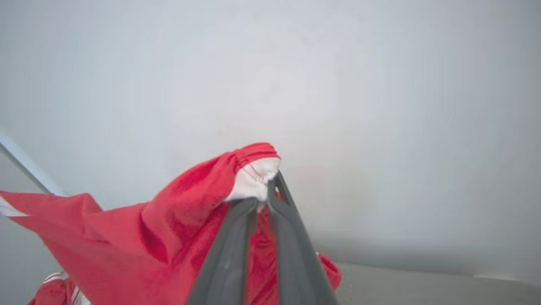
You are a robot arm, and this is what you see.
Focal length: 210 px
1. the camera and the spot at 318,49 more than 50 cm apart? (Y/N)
N
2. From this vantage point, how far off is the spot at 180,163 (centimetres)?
It's roughly 51.8 cm from the lens.
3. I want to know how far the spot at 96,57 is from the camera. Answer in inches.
Somewhere near 16.4 in.
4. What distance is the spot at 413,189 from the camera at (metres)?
The camera is 0.345 m from the spot at 413,189.
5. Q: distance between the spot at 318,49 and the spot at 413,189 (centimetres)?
It comes to 27.5 cm.
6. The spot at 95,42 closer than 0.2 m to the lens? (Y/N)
N
